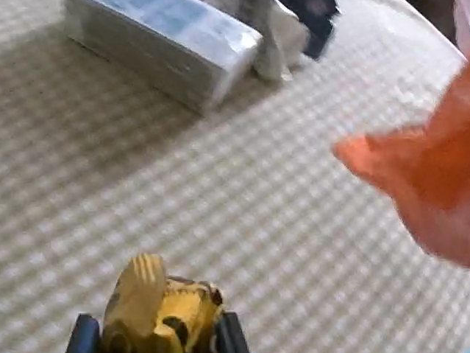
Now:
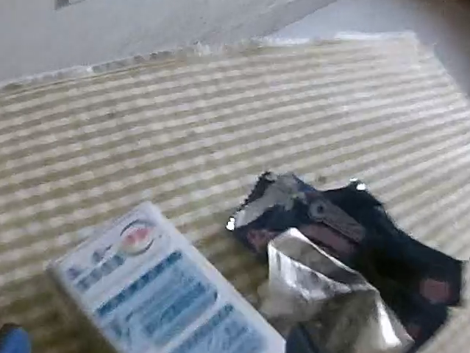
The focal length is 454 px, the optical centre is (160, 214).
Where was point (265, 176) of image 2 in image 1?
out of view
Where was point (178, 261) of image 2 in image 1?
out of view
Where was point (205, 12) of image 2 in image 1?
out of view
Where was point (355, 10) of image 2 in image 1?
out of view
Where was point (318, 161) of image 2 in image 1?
out of view
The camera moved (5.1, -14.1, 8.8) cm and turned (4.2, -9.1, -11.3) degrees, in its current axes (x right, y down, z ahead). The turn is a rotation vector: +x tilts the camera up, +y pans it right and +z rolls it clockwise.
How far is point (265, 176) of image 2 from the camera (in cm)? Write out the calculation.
In image 1: out of view, so can't triangulate
Estimated depth ≈ 23.8 cm
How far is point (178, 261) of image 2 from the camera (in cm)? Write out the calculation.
In image 1: out of view, so can't triangulate
Estimated depth ≈ 17.6 cm
